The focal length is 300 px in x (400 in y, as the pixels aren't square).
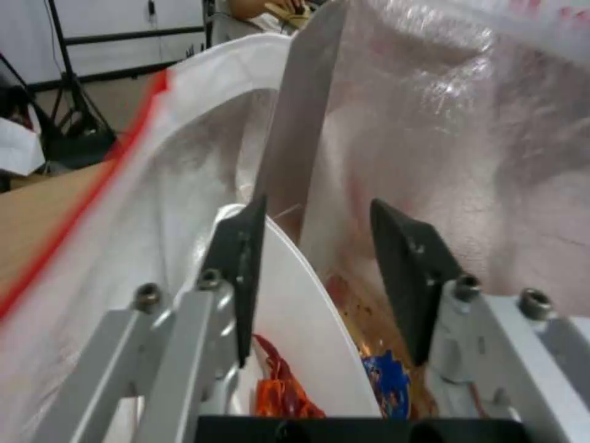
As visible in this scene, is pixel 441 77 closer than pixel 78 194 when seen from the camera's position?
Yes

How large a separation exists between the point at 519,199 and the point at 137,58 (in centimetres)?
302.0

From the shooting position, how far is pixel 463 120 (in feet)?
0.659

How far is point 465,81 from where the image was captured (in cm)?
19.5

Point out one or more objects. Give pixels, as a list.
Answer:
- bowl [295, 320]

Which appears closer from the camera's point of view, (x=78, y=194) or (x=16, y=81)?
(x=78, y=194)

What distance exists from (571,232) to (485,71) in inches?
3.74

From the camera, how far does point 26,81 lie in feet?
7.175

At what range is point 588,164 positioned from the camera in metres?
0.185

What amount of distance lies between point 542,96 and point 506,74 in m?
0.026

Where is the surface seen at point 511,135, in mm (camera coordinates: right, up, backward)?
(143, 42, -195)

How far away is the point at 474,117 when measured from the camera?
7.80 inches

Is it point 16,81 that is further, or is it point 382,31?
point 16,81

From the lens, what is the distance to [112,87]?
245.7 centimetres

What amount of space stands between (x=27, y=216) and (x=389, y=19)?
0.545 metres

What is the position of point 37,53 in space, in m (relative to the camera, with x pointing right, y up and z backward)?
(-1.882, 0.911, -2.162)

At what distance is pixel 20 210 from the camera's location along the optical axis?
1.503 ft

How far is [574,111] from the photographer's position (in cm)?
18.5
